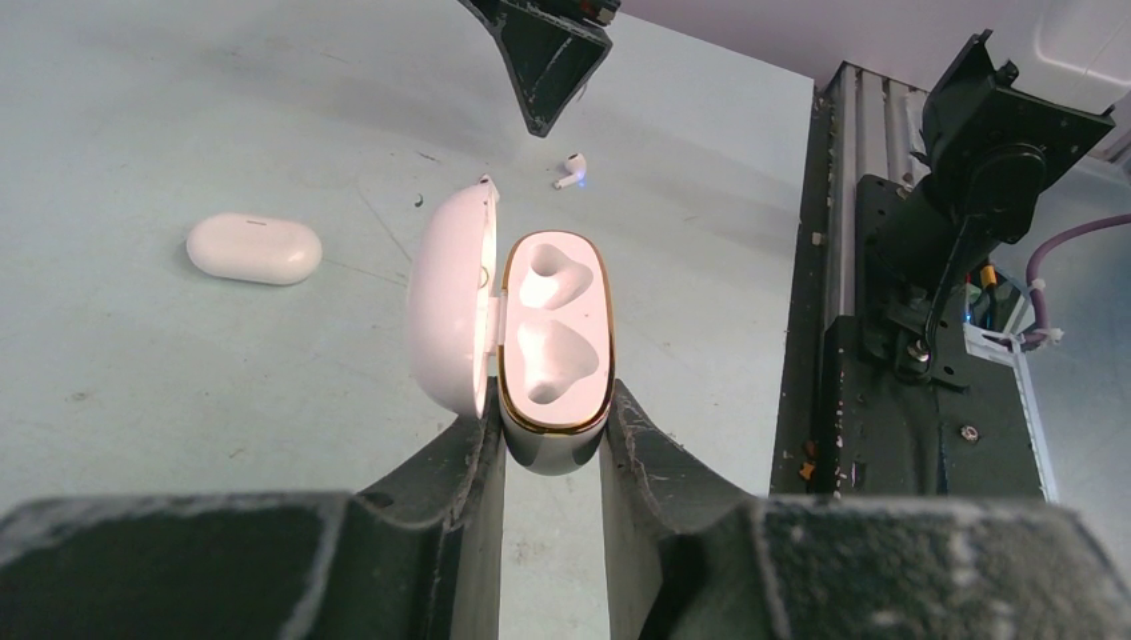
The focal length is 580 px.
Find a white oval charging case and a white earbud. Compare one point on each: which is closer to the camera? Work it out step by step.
White oval charging case: at (539, 323), depth ≈ 11.7 cm
White earbud: at (575, 163), depth ≈ 41.1 cm
Depths: 11.7 < 41.1
Closer to the camera: white oval charging case
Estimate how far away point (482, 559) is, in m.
0.084
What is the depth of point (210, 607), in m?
0.031
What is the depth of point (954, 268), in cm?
36.1
